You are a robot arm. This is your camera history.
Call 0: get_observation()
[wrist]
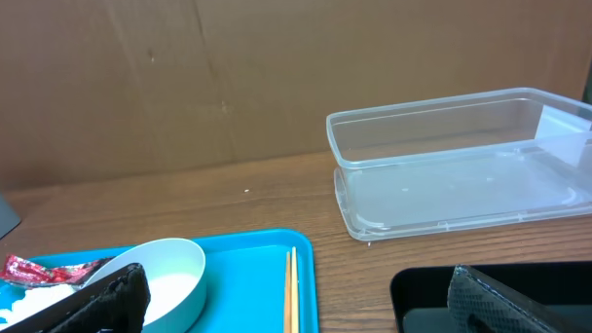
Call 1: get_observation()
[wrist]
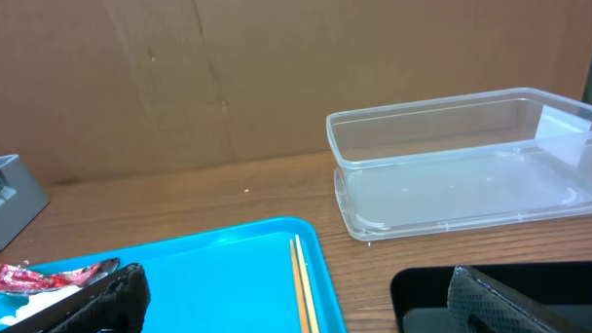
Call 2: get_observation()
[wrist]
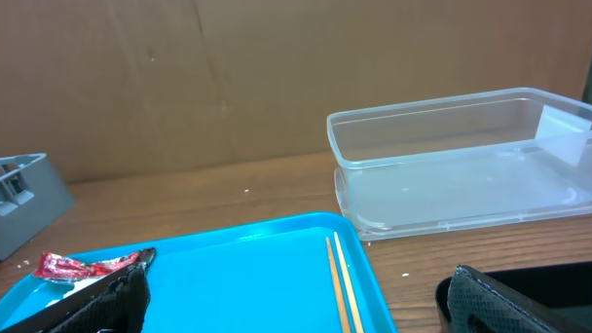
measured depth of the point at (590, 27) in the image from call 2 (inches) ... 20.6
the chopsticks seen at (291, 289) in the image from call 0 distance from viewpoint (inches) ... 12.6
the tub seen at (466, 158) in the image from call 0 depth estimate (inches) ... 12.9
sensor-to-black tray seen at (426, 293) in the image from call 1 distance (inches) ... 11.0
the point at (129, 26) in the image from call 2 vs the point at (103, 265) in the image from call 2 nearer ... point at (103, 265) in the image from call 2
